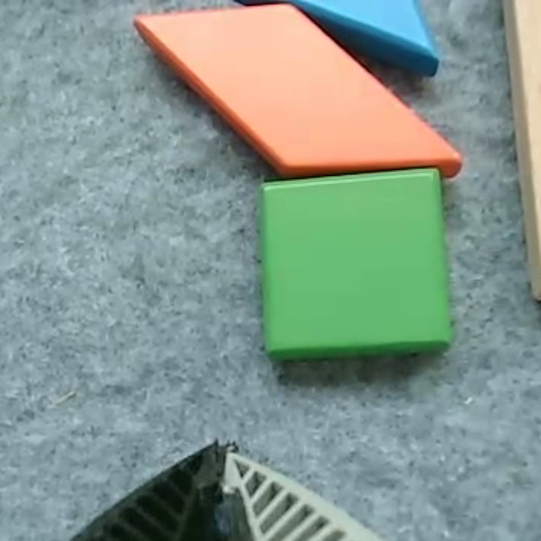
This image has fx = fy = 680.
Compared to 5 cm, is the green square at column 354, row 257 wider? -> no
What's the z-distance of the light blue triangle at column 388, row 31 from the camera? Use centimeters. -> 14 cm
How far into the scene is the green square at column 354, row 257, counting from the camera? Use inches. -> 5 in
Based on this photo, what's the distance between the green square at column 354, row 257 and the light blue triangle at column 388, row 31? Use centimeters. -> 5 cm
